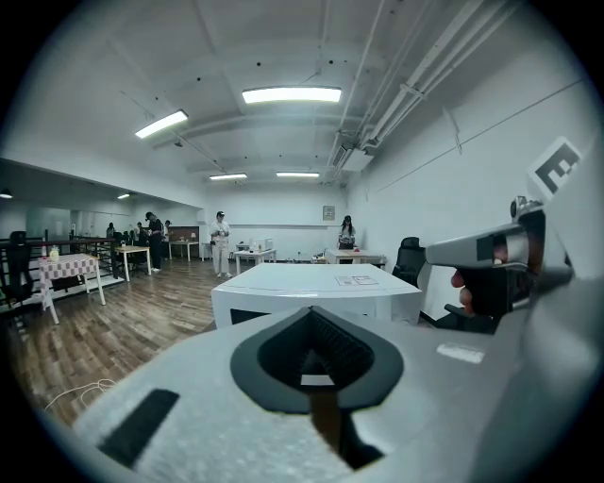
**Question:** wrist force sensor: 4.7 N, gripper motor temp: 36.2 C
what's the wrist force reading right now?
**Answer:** 4.7 N

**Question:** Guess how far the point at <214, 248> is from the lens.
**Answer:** Approximately 10.5 feet.

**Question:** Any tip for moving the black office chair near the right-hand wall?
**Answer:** Roll it slowly, holding the backrest

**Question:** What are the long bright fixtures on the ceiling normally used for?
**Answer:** They light up the room.

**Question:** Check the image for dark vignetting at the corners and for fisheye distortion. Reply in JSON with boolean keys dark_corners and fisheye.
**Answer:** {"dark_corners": true, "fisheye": true}

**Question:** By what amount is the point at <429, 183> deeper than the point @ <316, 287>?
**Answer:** I'd say 3.9 feet.

